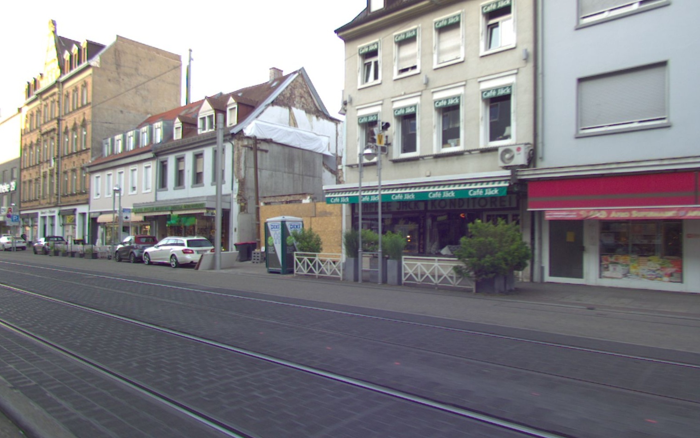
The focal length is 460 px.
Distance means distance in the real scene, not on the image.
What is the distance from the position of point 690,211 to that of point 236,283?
509 inches

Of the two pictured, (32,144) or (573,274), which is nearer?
(573,274)

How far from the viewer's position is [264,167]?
27.8 metres

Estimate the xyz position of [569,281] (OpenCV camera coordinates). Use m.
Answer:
(6.94, 1.93, 14.72)

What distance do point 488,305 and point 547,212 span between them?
15.9 ft

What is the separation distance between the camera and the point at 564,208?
13546mm

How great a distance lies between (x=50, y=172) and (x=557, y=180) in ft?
163

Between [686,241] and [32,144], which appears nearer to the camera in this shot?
[686,241]

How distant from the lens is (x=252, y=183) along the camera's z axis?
88.6ft

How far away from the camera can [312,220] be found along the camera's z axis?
22.4m

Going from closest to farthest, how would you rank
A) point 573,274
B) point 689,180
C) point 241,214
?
point 689,180, point 573,274, point 241,214

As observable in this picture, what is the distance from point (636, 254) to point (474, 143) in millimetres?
6297

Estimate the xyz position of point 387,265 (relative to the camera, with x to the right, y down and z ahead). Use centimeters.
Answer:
(127, 156, 1581)

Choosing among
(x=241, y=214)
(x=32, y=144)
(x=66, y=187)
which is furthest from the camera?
(x=32, y=144)

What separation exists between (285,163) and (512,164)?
16.5 metres

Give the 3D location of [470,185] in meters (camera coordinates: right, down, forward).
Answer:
(3.96, -1.07, 15.27)

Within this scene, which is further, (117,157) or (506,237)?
(117,157)

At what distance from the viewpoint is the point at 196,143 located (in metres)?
28.9

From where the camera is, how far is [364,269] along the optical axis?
15.4 metres

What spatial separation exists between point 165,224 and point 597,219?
28.0 metres

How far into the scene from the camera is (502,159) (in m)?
15.8

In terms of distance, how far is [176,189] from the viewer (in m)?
30.8

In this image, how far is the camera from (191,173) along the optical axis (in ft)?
97.6
